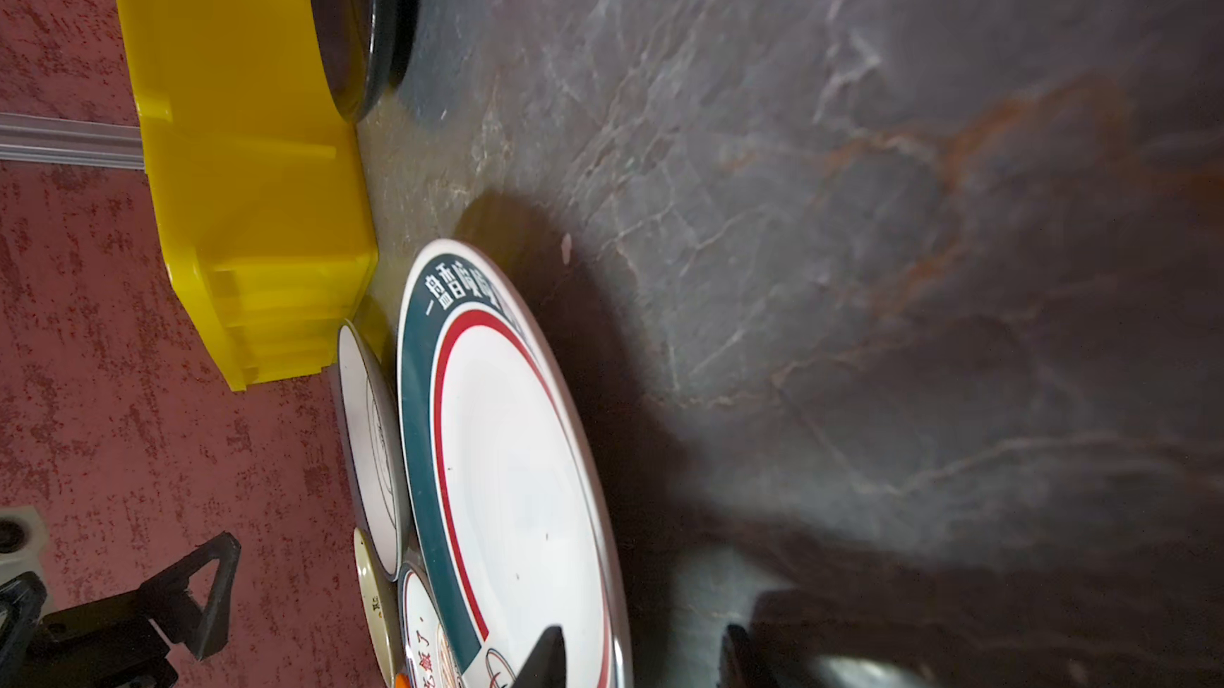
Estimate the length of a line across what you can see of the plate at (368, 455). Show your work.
True size ≈ 17.1 cm
Opposite edges: (349, 321), (397, 576)
Size in the image = √((397 - 349)² + (576 - 321)²) = 259 px
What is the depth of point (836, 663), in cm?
8.1
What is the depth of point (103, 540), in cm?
55.2
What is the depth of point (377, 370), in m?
0.298
